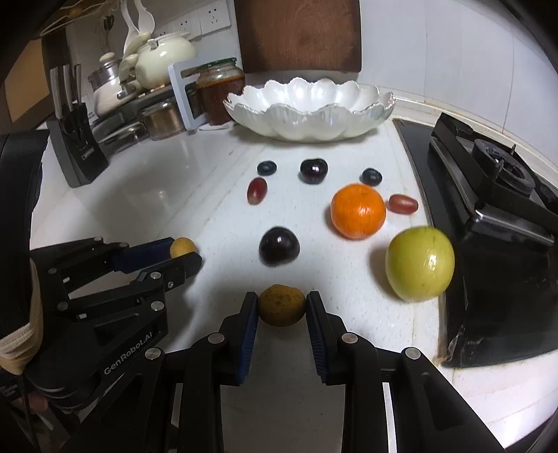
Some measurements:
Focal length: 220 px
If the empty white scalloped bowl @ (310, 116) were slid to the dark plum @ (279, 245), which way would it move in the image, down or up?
down
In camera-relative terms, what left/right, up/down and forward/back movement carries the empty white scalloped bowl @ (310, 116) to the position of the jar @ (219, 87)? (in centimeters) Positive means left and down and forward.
(15.1, -14.7, 10.5)
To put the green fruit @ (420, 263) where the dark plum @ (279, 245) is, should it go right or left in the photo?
left
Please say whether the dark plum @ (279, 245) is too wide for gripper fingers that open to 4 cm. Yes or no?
no
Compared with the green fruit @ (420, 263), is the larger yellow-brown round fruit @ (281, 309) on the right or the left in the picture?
left
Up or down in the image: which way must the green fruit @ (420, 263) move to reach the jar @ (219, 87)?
up
